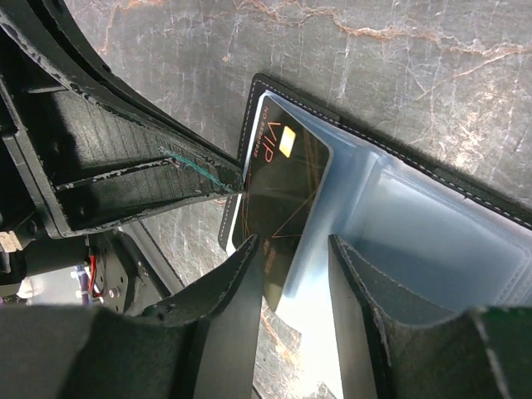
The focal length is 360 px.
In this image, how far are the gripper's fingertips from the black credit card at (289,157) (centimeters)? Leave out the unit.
3.6
